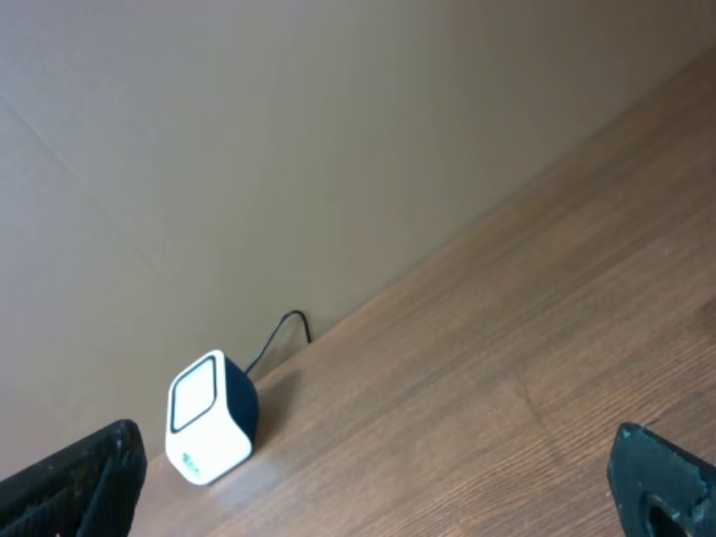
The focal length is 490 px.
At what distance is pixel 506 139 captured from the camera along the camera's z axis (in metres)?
0.597

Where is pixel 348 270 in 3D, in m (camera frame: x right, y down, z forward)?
(-0.012, 0.003, 0.640)

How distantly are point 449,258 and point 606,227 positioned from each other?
0.194 metres

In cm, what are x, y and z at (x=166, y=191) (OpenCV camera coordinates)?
(-22.8, -9.2, 58.5)

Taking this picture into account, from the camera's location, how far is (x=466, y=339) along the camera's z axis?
0.440 meters

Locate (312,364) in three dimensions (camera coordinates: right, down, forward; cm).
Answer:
(-5.6, 11.9, 60.5)

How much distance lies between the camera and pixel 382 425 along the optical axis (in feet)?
1.380

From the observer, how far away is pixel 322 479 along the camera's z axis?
0.416m

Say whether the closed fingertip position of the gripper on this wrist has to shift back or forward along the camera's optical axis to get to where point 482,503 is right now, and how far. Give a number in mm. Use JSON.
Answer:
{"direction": "forward", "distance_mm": 201}

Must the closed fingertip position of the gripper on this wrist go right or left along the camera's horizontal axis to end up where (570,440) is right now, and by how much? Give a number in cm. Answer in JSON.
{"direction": "right", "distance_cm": 12.7}

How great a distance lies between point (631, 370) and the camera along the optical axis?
29.9 centimetres

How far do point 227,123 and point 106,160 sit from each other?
0.146 meters

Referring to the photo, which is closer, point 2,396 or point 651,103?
point 651,103

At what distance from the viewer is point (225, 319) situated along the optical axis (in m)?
0.650

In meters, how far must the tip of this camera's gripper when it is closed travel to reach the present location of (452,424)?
0.294

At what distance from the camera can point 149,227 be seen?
59.8 cm

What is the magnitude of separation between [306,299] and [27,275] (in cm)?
34.2

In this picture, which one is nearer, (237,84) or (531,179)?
(237,84)

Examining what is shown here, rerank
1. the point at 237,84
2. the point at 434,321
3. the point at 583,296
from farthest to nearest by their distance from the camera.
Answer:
the point at 237,84 > the point at 434,321 > the point at 583,296

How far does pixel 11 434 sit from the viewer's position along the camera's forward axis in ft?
2.232

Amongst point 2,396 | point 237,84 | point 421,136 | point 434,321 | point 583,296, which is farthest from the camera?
point 2,396

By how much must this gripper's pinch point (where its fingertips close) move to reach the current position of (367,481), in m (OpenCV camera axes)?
(0.004, 0.132, 0.285)

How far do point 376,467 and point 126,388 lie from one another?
1.436 ft

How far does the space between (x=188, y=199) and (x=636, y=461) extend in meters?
0.579

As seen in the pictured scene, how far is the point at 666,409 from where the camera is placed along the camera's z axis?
26.5 cm

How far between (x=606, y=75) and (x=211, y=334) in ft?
1.981

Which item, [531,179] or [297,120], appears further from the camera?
[531,179]
